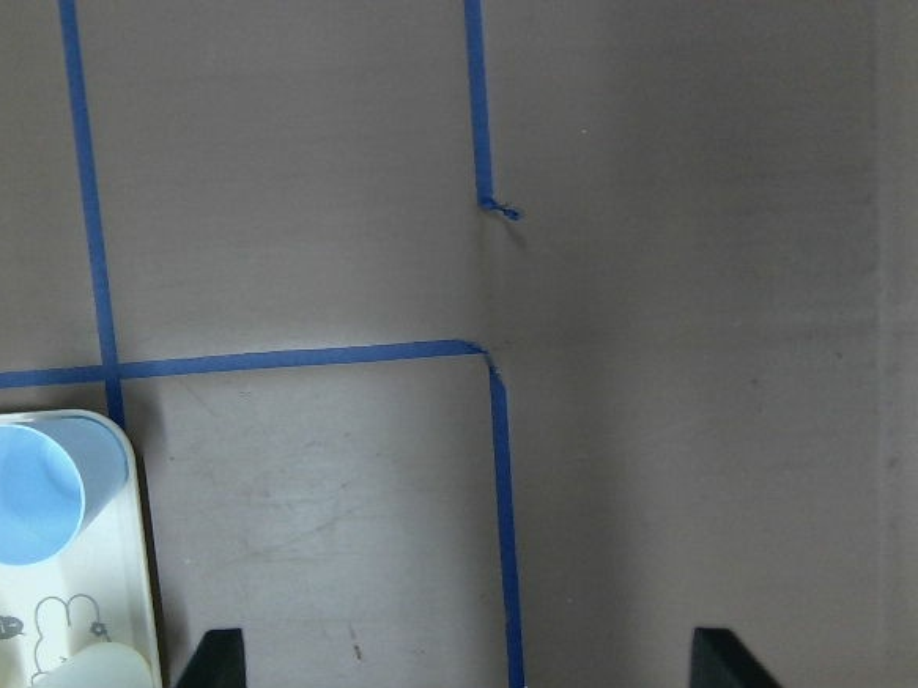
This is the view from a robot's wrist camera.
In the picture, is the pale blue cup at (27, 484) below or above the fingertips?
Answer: In the picture, the pale blue cup at (27, 484) is above the fingertips.
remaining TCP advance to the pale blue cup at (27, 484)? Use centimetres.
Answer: 28 cm more.
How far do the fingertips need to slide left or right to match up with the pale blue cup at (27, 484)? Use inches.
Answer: I'd say 10 in to the left.
